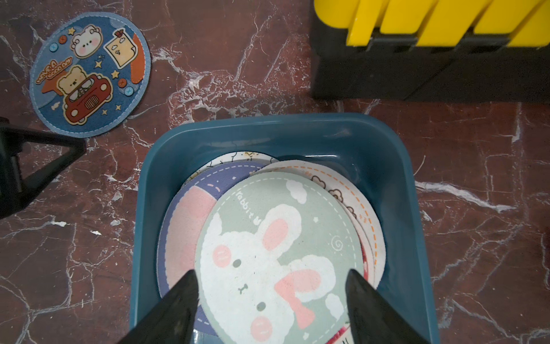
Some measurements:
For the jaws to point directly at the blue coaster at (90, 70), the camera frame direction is up.
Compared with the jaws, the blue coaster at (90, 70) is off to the left.
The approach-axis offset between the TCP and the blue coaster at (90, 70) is 0.248 m.
